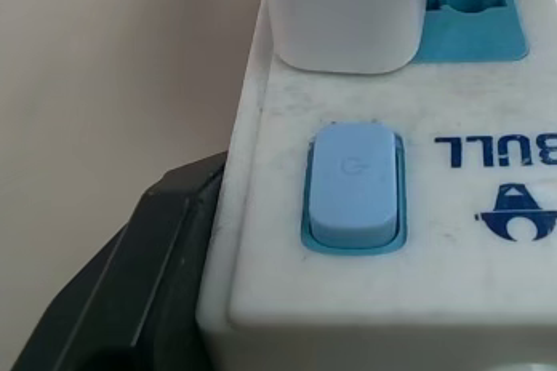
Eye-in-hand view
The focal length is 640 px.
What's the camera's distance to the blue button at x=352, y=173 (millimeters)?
approx. 81 mm
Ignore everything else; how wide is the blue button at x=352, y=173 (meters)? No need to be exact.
approx. 0.01 m
